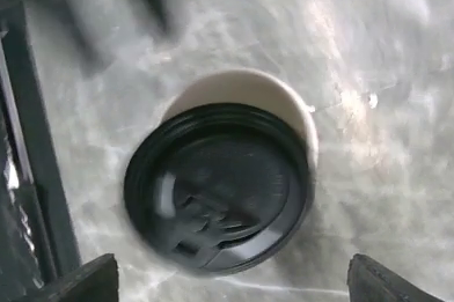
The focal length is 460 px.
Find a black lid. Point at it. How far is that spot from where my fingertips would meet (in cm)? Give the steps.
Where the fingertips would meet: pixel (233, 265), depth ≈ 14.9 cm
Black lid: pixel (219, 188), depth ≈ 22.6 cm
Ahead = object depth − fingertip depth = 22.6 − 14.9 = 7.7 cm
Right of the fingertips ≈ -1.0 cm
Down from the fingertips ≈ -2.9 cm
Total distance = √(ahead² + right² + down²) = √(7.7² + (-1.0)² + (-2.9)²) = 8.3 cm
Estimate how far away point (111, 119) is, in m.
0.37
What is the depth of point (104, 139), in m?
0.37
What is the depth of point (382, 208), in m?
0.32
